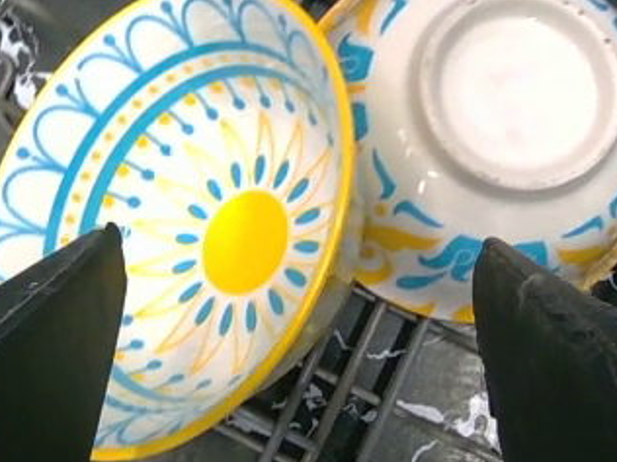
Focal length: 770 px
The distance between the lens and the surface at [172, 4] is 0.204 meters.
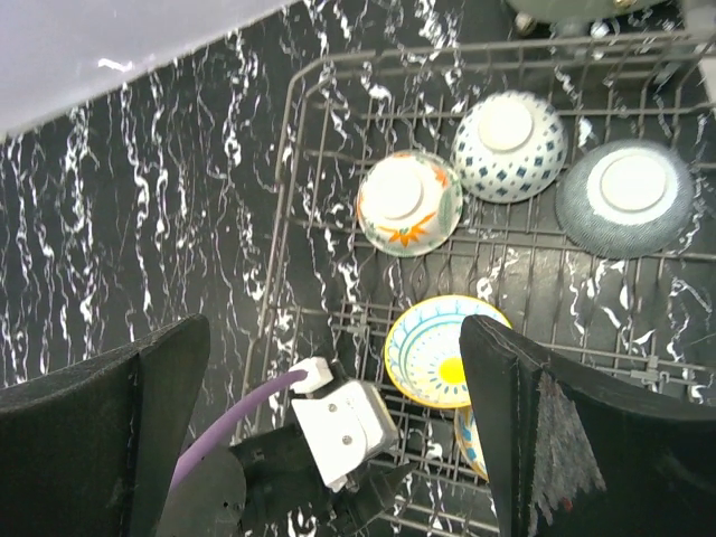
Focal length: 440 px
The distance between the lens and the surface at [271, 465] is 0.297 meters.
